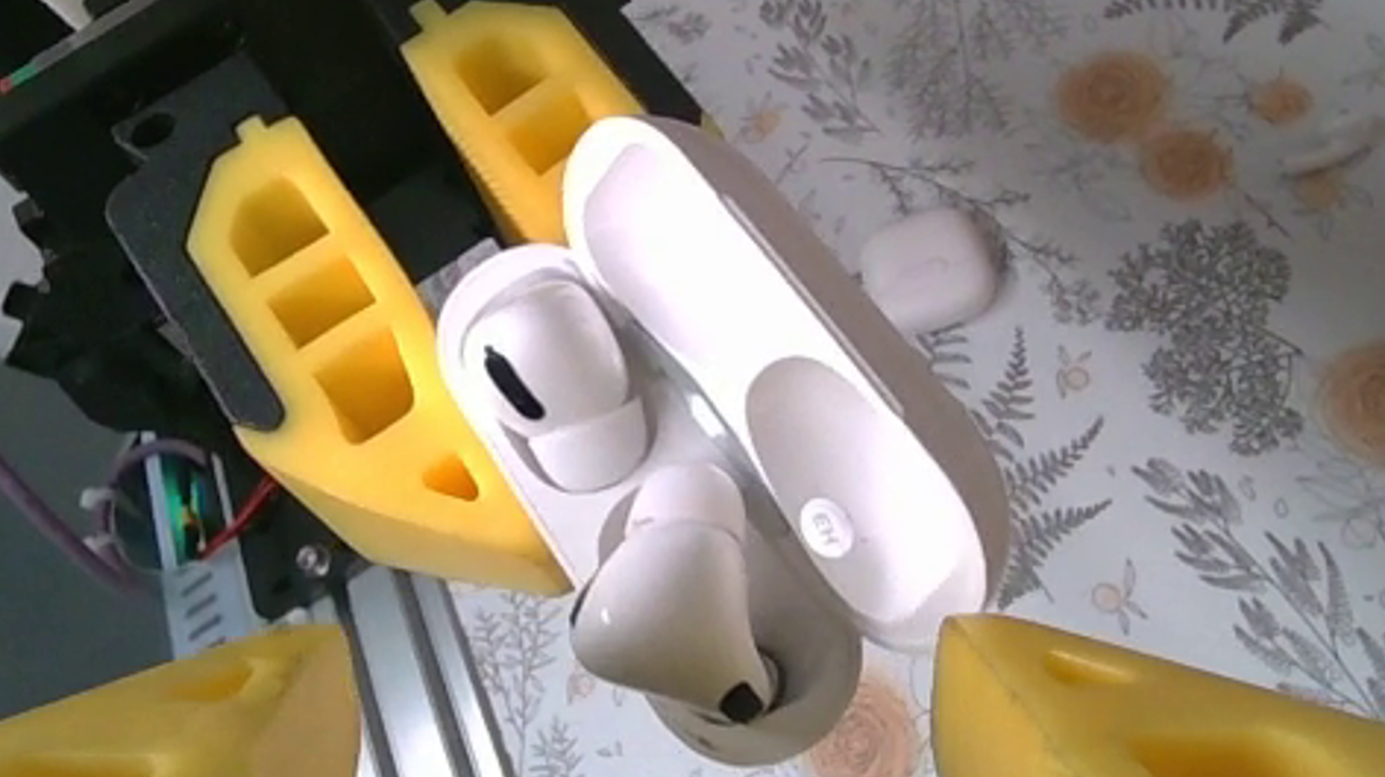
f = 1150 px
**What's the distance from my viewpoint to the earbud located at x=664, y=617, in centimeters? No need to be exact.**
approx. 10 cm

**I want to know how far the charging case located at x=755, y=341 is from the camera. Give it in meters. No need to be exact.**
approx. 0.11 m

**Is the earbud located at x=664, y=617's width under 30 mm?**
yep

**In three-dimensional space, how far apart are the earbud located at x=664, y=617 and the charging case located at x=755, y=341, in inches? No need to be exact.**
approx. 1 in

